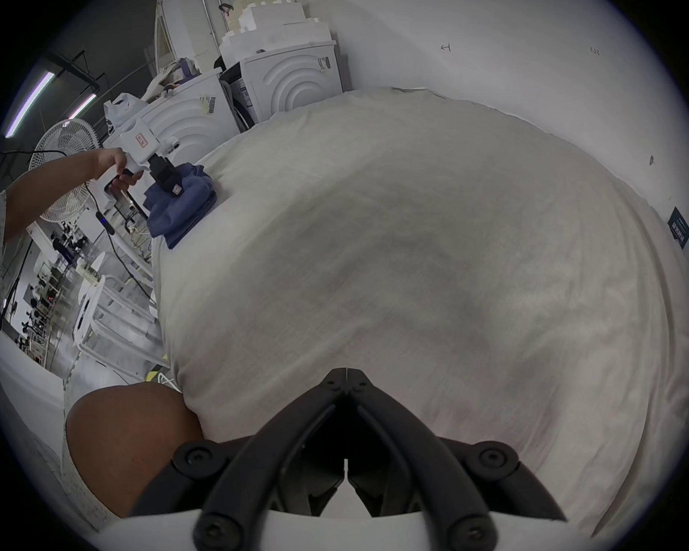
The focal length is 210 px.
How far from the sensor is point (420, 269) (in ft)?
0.597

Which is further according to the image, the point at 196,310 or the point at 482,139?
the point at 482,139

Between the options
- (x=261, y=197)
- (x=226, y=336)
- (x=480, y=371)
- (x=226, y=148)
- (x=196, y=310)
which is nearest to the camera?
(x=480, y=371)

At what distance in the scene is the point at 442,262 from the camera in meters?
0.181

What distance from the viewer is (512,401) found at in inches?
4.10

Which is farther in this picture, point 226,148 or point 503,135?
point 226,148

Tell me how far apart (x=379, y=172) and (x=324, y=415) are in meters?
0.299

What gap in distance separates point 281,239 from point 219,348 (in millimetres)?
136

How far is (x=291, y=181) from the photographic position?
1.030 ft

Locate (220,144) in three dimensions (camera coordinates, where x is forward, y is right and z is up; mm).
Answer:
(728, -555, 584)

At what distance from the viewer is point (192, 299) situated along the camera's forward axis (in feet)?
0.712

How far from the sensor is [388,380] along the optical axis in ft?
0.449

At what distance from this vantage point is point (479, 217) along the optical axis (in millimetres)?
202

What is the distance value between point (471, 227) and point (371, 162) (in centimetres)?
18.9

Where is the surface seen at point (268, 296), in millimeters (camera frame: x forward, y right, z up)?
(197, -73, -20)

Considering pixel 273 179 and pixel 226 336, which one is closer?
pixel 226 336

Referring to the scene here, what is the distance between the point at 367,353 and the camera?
15.1 cm

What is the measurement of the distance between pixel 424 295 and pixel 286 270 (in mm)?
134

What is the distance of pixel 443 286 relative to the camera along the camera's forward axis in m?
0.168

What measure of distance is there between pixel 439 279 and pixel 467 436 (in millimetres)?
128

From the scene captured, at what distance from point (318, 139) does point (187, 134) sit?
0.684m

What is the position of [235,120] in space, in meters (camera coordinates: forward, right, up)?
(0.711, -0.492, 0.695)

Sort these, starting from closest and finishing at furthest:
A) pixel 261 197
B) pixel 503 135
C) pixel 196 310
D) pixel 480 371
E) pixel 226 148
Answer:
pixel 480 371 → pixel 196 310 → pixel 261 197 → pixel 503 135 → pixel 226 148
